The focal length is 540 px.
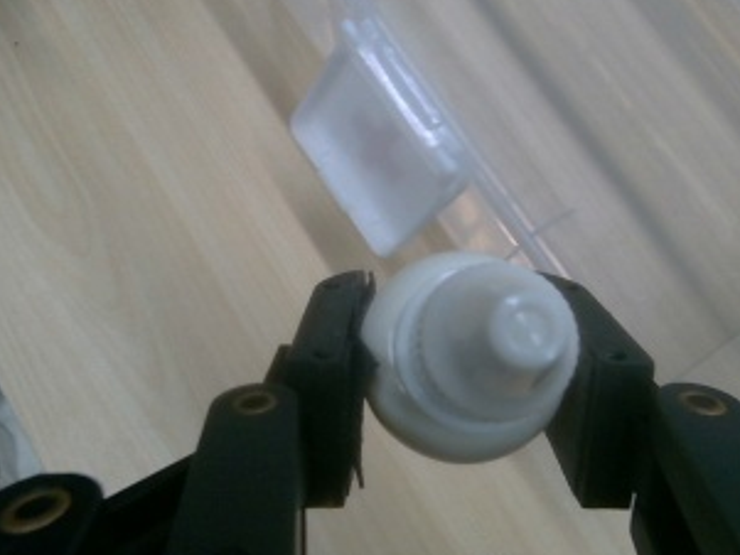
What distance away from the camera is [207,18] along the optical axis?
282 millimetres

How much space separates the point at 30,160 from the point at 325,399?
26.6 cm

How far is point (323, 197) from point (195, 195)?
63mm

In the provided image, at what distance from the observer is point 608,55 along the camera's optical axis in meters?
0.275

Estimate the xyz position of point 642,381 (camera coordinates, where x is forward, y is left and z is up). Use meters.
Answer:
(0.072, -0.038, -0.015)

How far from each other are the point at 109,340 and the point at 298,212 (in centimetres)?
10.8

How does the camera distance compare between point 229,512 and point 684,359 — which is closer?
point 229,512

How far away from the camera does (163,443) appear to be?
0.250 metres

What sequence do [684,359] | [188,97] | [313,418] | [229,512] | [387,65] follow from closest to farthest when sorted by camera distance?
1. [229,512]
2. [313,418]
3. [387,65]
4. [684,359]
5. [188,97]

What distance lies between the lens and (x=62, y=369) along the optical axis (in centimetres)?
25.6

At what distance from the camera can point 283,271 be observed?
0.261 m

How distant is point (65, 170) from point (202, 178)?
0.224 feet

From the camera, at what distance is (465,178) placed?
17.2 cm

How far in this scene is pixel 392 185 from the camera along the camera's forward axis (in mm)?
199

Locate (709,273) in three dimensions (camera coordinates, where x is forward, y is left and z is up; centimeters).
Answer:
(25.7, -16.9, 0.2)

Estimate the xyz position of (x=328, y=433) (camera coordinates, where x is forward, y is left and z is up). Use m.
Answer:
(0.076, 0.006, -0.022)

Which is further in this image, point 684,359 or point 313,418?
point 684,359

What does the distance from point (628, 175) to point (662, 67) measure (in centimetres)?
6.4

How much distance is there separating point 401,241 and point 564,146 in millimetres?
122

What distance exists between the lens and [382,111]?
0.190m

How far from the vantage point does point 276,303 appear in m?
0.259

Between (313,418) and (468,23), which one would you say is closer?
(313,418)

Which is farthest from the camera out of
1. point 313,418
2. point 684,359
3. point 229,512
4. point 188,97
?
point 188,97
